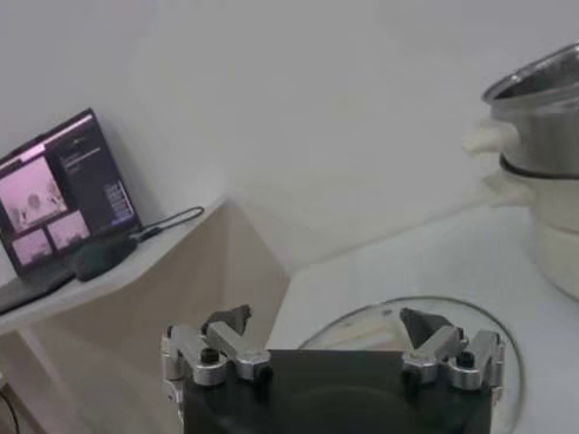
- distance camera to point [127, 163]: 817 millimeters
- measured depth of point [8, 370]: 838 millimeters
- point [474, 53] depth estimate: 613 millimeters
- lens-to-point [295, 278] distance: 774 millimeters
